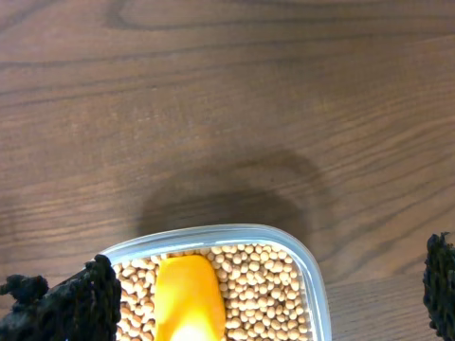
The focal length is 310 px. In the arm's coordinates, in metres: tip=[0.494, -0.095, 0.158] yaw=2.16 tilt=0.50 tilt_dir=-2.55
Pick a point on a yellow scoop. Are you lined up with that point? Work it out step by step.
Yellow scoop: at (190, 306)
Where the gripper would land: (262, 235)
Offset right in the picture ≈ -0.041 m
Offset up in the picture ≈ -0.040 m
Picture right, in the arm's axes = (cos(yaw), sin(yaw)) = (cos(2.16), sin(2.16)) = (-0.556, 0.831)
Picture up, in the arm's axes = (-sin(yaw), cos(yaw)) = (-0.831, -0.556)
Move = offset right × picture right + offset up × picture up = -0.041 × (-0.556, 0.831) + (-0.040) × (-0.831, -0.556) = (0.056, -0.012) m
New position = tip + move = (0.494, -0.095) + (0.056, -0.012) = (0.550, -0.107) m
Length of the move = √(0.056² + (-0.012)²) = 0.057 m
Lined up (within 0.02 m)? 0.057 ≥ 0.02, so no
